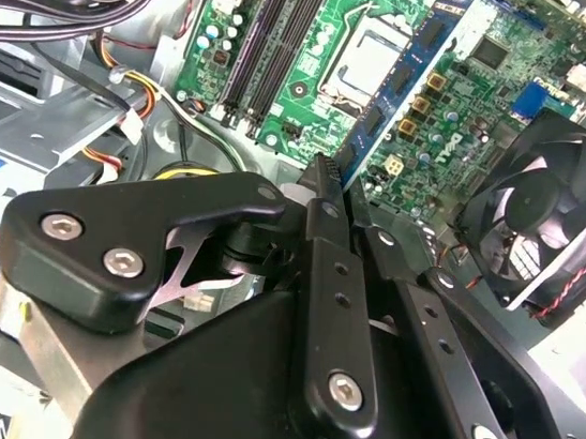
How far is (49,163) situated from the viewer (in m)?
0.19

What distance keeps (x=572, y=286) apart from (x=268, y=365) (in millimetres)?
186

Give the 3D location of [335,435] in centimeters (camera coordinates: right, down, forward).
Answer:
(0.6, 3.1, 6.1)

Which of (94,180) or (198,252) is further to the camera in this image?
(94,180)

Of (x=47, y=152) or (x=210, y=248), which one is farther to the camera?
(x=47, y=152)

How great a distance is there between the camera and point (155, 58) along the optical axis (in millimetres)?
300

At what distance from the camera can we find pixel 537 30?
0.28 m

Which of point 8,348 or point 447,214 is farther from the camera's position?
point 447,214

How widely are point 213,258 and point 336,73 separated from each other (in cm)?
21.9

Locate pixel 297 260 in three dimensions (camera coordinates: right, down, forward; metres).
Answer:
(0.001, 0.010, 0.104)

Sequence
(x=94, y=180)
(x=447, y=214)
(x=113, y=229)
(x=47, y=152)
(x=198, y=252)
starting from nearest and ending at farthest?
(x=113, y=229) < (x=198, y=252) < (x=47, y=152) < (x=94, y=180) < (x=447, y=214)

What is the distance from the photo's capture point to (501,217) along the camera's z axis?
256 millimetres

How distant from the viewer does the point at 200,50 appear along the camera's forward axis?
0.954ft

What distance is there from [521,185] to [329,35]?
6.14 inches

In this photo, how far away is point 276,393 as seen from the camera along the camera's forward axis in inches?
2.71

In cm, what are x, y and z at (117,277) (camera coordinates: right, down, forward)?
(-2.9, 1.0, 7.1)

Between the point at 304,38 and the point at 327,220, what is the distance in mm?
202

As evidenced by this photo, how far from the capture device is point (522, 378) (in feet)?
0.31

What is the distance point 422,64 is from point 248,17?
17.7 centimetres

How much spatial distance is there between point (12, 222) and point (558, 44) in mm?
332

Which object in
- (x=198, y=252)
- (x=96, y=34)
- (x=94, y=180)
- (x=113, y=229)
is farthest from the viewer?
(x=94, y=180)

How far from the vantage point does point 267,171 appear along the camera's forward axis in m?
0.35

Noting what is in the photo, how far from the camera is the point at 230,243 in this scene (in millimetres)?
112
